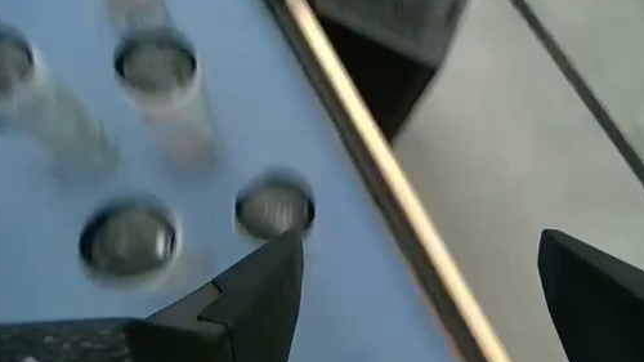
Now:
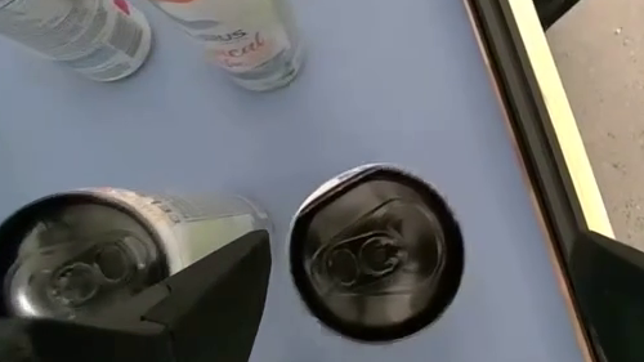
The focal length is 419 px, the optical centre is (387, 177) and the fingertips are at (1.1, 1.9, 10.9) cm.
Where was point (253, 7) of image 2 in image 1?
[198, 121]
